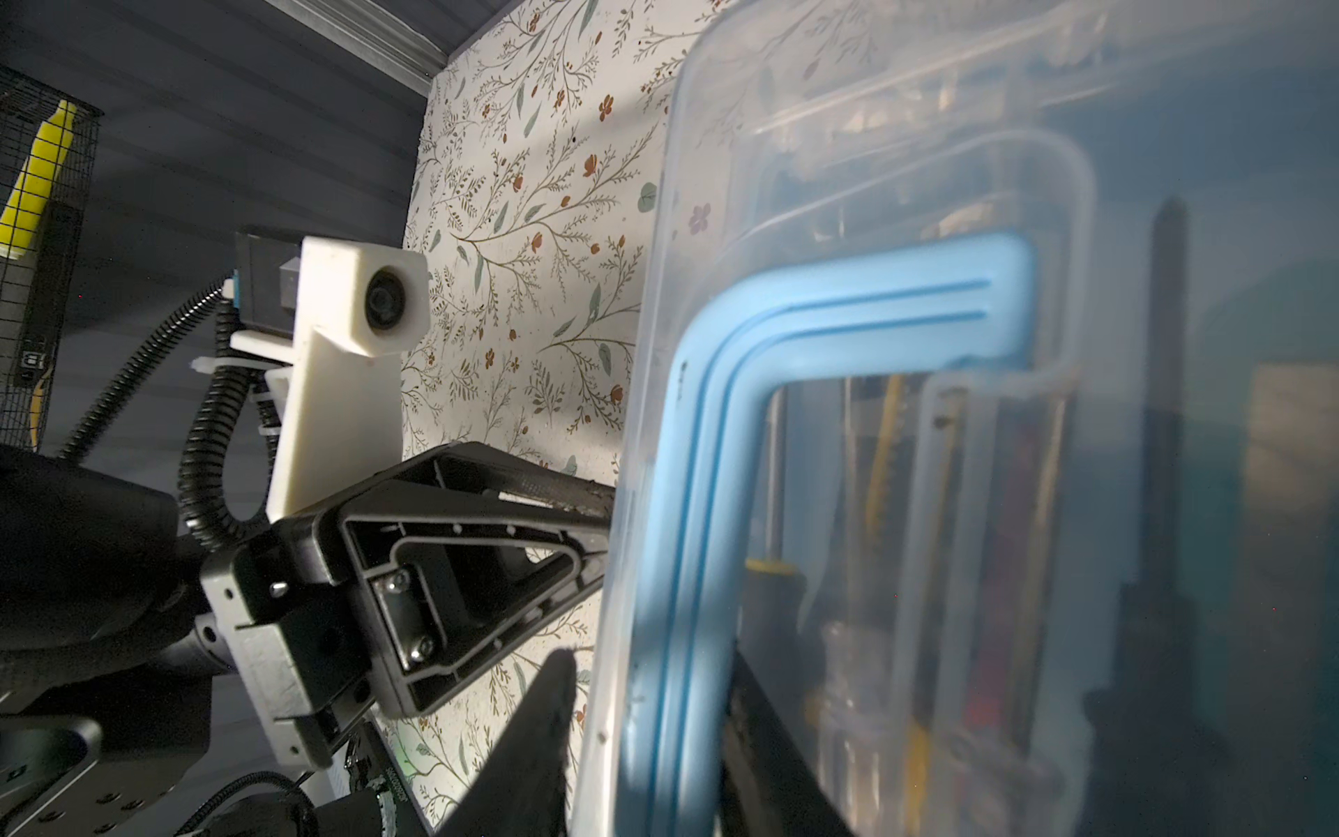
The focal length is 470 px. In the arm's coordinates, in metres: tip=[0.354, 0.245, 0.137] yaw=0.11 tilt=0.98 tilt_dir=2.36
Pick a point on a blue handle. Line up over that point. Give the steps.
Blue handle: pixel (834, 304)
Where the gripper would land: (640, 676)
Offset right in the picture: about 0.047 m
Offset up in the picture: about 0.059 m
Picture right, in the arm's axes = (cos(yaw), sin(yaw)) = (cos(0.11), sin(0.11)) = (0.994, 0.110)
Picture up, in the arm's axes = (-sin(yaw), cos(yaw)) = (-0.110, 0.994)
Move = offset right * picture right + offset up * picture up = 0.047 * (0.994, 0.110) + 0.059 * (-0.110, 0.994) = (0.040, 0.064) m
New position = tip + move = (0.354, 0.245) + (0.040, 0.064) = (0.394, 0.309) m
Distance to move = sqrt(0.040^2 + 0.064^2) = 0.075 m
Lined up before the move (within 0.02 m)? 0.075 >= 0.02, so no
